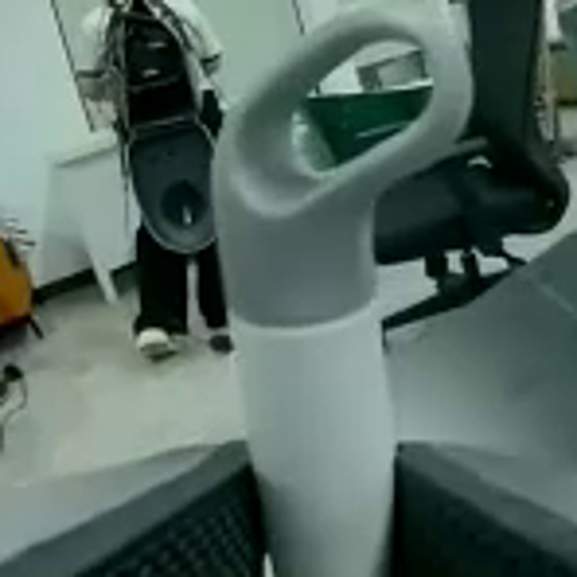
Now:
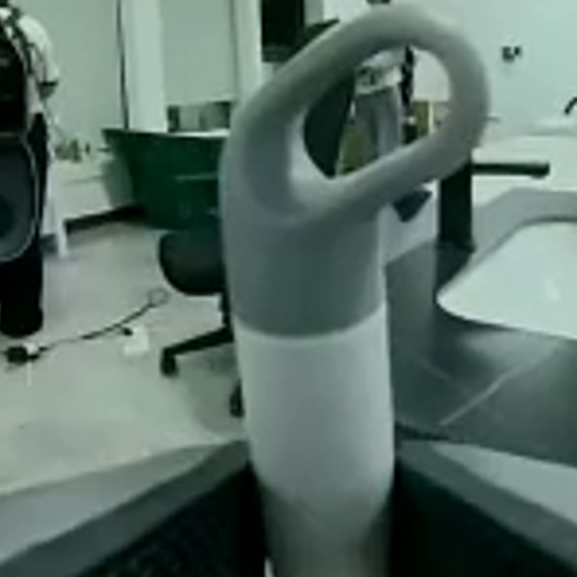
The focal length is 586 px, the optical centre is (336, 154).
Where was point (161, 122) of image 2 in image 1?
[354, 84]
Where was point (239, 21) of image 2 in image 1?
out of view
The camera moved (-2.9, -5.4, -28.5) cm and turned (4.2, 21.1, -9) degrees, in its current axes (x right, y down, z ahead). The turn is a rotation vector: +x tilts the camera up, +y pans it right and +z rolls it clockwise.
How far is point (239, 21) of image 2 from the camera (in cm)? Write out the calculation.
Same point in image 1: out of view, so can't triangulate
Estimated depth: about 445.0 cm
